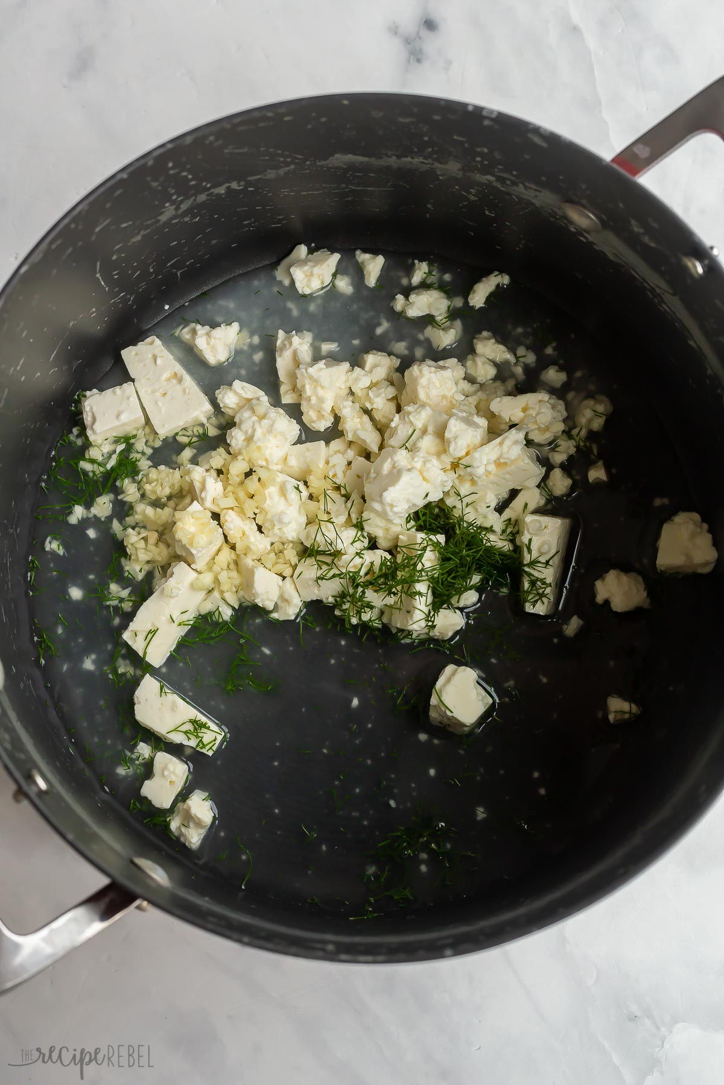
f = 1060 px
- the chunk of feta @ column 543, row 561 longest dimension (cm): 3.7
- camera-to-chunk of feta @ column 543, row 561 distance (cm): 39.9
